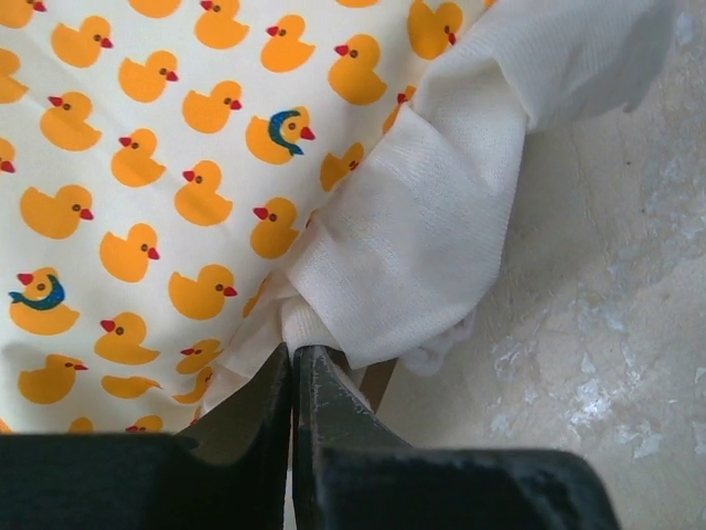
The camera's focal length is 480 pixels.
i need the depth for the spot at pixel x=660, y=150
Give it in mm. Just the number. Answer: 245
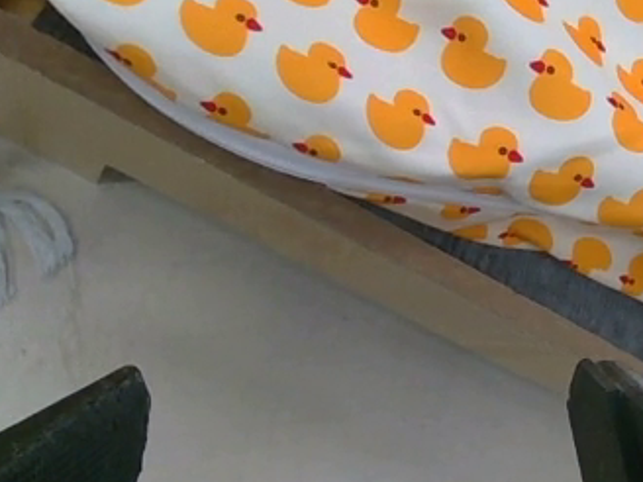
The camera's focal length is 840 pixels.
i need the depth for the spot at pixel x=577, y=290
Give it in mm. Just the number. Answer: 261
